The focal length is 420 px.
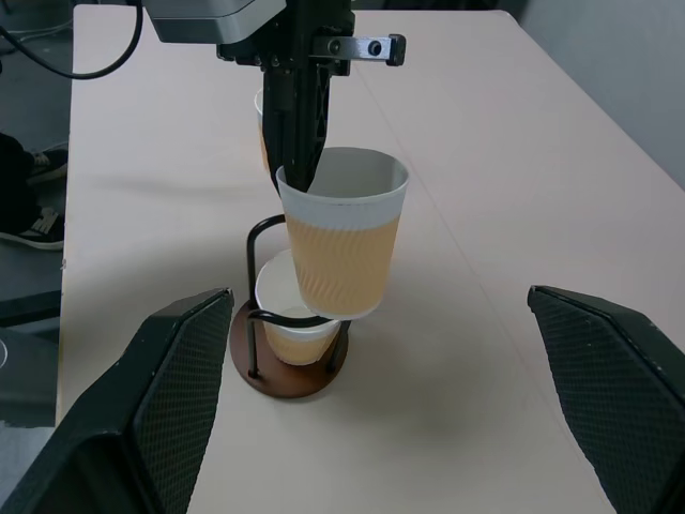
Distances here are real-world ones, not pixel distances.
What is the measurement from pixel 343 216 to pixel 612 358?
5.81 inches

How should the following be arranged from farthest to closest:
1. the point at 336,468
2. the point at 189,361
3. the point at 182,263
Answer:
the point at 182,263
the point at 336,468
the point at 189,361

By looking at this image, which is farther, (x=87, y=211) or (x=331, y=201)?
(x=87, y=211)

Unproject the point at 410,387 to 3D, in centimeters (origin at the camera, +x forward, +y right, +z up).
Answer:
(36.1, 6.3, -11.1)

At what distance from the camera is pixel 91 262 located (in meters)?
0.392

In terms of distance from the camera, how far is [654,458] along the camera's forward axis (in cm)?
6.3

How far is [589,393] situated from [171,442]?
0.075 metres

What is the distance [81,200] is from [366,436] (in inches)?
14.21

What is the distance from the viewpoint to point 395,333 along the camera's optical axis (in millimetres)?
388

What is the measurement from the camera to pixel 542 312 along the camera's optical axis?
9.9cm

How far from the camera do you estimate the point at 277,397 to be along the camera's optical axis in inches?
13.42

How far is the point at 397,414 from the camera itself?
347 mm

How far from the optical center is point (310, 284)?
0.823ft

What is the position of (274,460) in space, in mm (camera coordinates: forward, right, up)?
(315, -46, -152)

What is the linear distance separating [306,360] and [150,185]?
0.264 metres

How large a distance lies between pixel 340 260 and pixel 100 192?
0.334 m

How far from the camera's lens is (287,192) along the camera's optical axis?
21.5cm

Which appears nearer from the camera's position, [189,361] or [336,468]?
[189,361]

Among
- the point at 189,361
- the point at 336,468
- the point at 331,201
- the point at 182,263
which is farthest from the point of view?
the point at 182,263

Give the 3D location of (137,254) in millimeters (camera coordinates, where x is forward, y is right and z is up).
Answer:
(403, -190, 3)

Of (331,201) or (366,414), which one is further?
(366,414)

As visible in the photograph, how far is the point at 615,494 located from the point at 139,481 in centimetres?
7.7

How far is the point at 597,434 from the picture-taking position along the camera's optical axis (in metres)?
0.077
